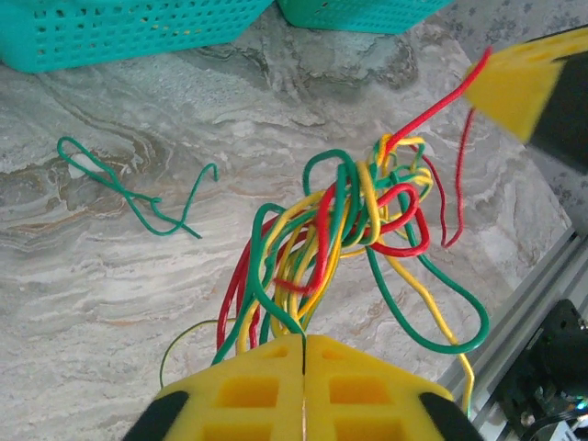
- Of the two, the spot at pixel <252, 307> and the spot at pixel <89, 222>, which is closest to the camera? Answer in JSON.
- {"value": "spot at pixel <252, 307>"}
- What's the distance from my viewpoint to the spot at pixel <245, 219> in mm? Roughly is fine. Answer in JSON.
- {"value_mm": 295}
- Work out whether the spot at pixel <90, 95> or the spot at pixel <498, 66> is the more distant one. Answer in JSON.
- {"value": "spot at pixel <90, 95>"}
